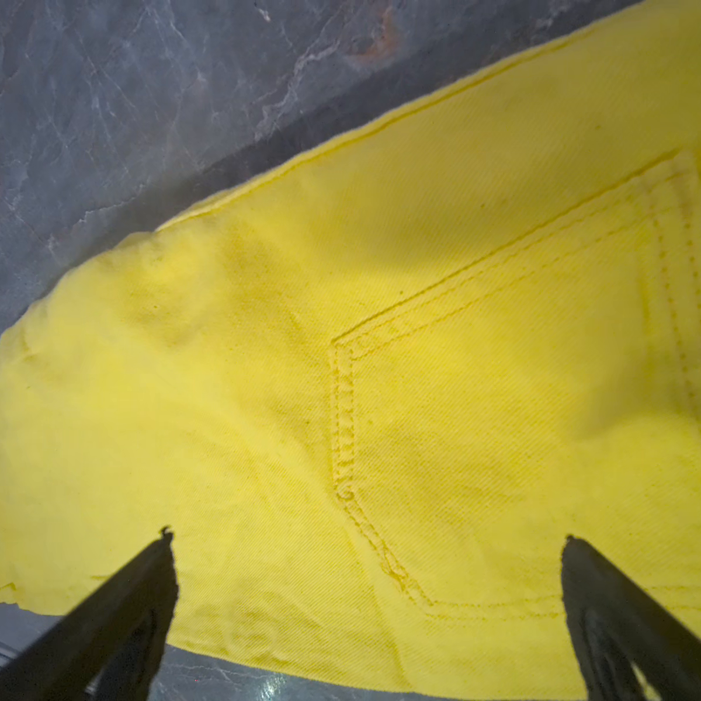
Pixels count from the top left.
Prompt: Which direction, left or right, would a camera pan that heads away from the stitched back pocket @ x=558, y=395?
Response: left

Prompt: Were the stitched back pocket @ x=558, y=395 dragged directly away from the gripper, would it drift left or right in this view?
Response: right

Prompt: To spot the trousers @ x=468, y=304 near the beginning of an edge-to-edge sweep of the photo, should the sweep begin at the right or left edge?
Response: right

